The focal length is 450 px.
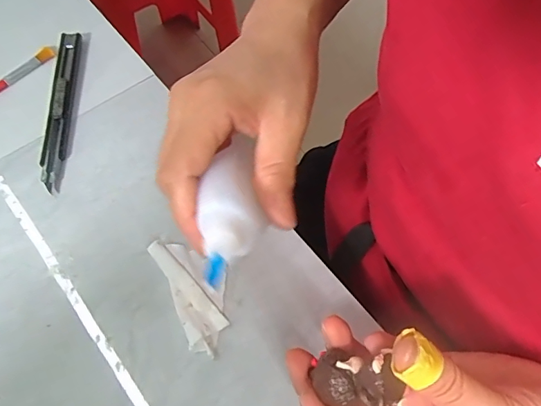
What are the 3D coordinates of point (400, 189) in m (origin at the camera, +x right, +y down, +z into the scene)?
(0.076, -0.008, 0.264)

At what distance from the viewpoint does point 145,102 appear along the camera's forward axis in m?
0.36

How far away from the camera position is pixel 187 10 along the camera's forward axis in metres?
1.39

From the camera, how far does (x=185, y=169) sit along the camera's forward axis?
20.8 cm

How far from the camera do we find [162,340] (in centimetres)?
27.4

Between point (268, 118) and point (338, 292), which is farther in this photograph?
point (338, 292)

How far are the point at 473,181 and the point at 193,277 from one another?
0.17 meters

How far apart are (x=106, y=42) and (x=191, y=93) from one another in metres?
0.21

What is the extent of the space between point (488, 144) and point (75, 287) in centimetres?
24.9

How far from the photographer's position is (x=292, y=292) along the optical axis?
0.29m

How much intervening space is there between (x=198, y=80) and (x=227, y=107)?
20 millimetres

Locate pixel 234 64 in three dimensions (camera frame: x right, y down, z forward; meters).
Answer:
(-0.017, -0.066, 0.217)

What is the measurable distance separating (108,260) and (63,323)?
0.05m

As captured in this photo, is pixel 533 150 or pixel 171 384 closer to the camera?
pixel 533 150

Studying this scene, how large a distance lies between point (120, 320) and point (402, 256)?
0.18 meters

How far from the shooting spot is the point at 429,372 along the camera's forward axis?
0.610 ft

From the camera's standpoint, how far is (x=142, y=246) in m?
0.30

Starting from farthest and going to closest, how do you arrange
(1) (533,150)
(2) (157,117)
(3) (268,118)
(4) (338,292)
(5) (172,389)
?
(2) (157,117), (4) (338,292), (5) (172,389), (3) (268,118), (1) (533,150)

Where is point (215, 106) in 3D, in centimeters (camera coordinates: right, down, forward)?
(-2.5, -4.4, 20.8)

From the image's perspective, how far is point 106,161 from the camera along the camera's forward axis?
328 mm

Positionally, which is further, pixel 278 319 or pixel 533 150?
pixel 278 319

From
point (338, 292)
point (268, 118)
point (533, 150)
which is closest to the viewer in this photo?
point (533, 150)

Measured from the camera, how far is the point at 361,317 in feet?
0.94
